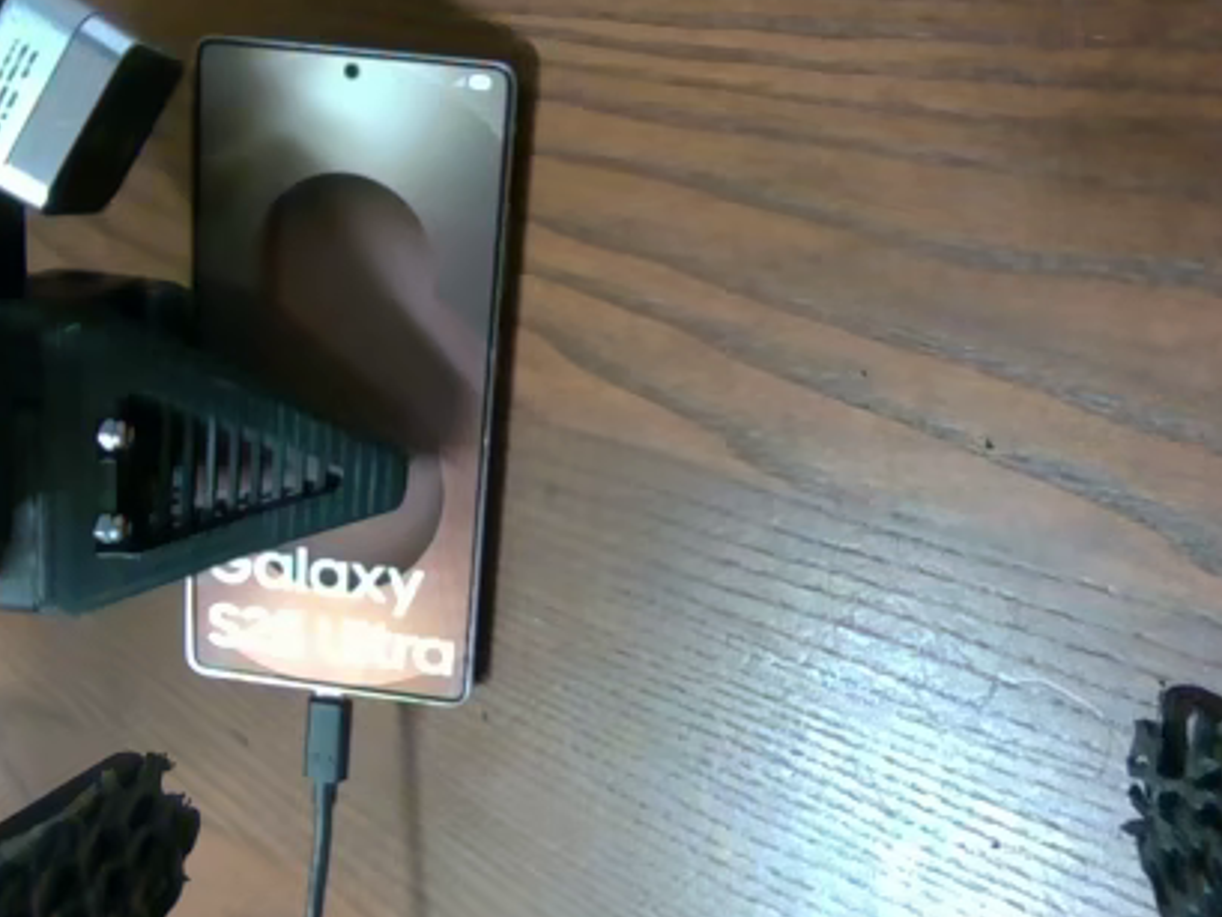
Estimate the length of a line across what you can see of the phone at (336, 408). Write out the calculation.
Physical size ≈ 16.2 cm
Edge pixels: (320, 688), (358, 50)
Size in the image = √((358 - 320)² + (688 - 50)²) = 639 px
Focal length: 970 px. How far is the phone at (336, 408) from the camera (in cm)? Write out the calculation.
Distance from the camera = focal length · physical size / size in the image = 970 · 16.2 / 639 = 24.6 cm
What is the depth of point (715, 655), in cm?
21.8
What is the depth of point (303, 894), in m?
0.323
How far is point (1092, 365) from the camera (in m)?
0.167
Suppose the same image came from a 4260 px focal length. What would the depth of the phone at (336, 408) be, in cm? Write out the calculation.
Distance from the camera = focal length · physical size / size in the image = 4260 · 16.2 / 639 = 108.0 cm
